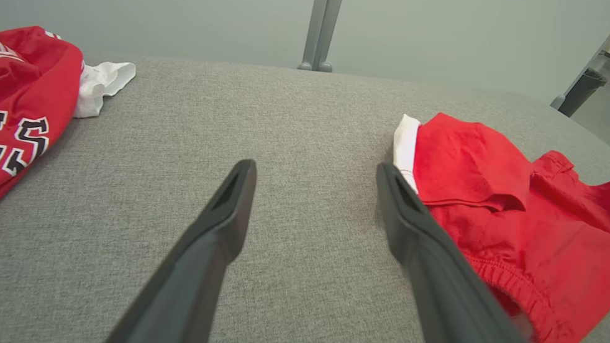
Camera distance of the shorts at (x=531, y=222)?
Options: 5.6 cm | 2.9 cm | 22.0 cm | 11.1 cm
22.0 cm
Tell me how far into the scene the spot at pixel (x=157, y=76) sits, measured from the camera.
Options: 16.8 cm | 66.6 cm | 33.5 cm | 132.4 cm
33.5 cm
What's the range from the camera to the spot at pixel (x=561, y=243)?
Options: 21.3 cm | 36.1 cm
21.3 cm
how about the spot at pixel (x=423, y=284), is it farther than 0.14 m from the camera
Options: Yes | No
No
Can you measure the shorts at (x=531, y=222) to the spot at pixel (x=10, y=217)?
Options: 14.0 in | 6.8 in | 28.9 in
14.0 in
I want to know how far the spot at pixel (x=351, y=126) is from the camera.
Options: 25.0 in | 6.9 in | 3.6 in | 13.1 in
13.1 in
